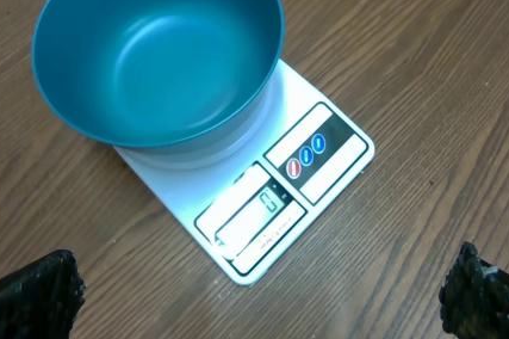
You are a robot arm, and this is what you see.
depth to the bright blue bowl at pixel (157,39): 32.4cm.
finger-to-white scale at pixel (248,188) gap: 20.1cm.
lateral and vertical end effector move to the bright blue bowl: 9.4cm left, 0.2cm up.
